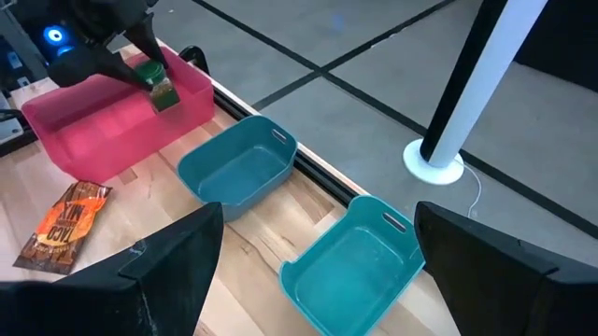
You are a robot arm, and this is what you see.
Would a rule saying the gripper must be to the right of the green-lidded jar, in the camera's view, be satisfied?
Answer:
yes
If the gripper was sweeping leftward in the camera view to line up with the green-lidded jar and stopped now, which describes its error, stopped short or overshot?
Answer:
stopped short
